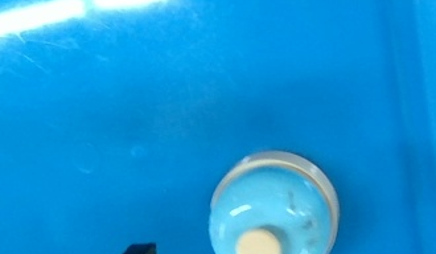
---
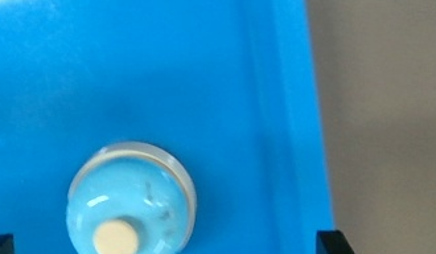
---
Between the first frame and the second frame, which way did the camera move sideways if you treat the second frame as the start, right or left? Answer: Left
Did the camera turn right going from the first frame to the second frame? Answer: Yes
